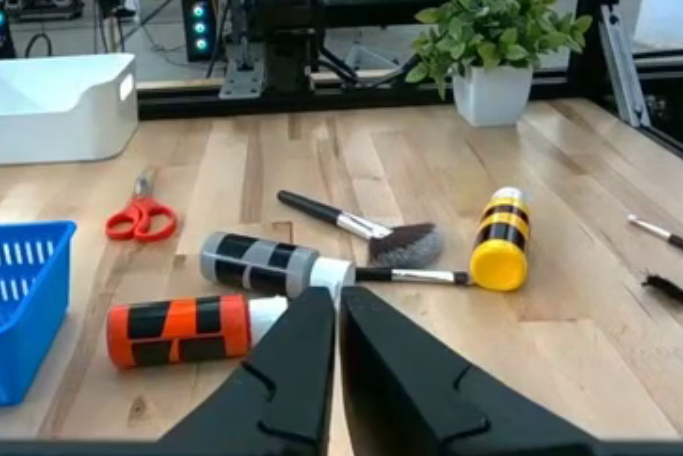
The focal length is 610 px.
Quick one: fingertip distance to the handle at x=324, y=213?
Approximately 37.3 cm.
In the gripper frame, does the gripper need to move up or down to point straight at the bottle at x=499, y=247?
Down.
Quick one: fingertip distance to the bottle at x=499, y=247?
Approximately 29.6 cm.
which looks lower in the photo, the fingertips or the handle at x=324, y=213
The fingertips.
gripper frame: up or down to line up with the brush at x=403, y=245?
Down.
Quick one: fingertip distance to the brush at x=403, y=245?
Approximately 31.7 cm.
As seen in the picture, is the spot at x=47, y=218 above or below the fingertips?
Above.
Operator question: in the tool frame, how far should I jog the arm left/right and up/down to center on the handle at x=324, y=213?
2.2 cm to the right; 11.6 cm down.
